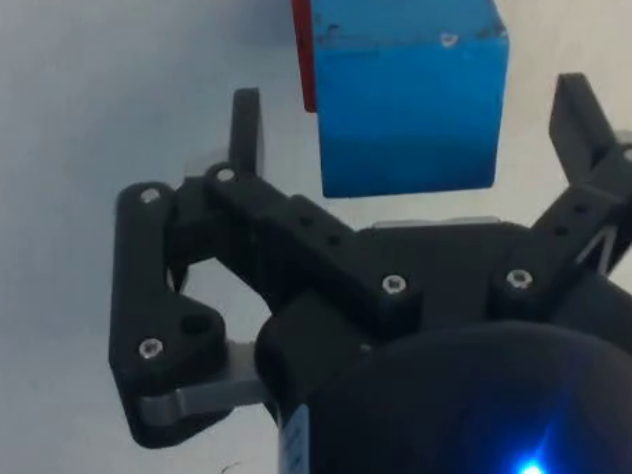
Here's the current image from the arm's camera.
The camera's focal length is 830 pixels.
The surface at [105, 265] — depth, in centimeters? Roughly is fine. 39 cm
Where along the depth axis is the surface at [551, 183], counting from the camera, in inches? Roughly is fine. 15 in
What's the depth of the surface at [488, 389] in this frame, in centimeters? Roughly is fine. 11 cm
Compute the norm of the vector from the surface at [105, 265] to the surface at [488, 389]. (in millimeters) 307 mm
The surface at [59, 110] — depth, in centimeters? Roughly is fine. 34 cm
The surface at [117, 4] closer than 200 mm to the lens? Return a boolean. false
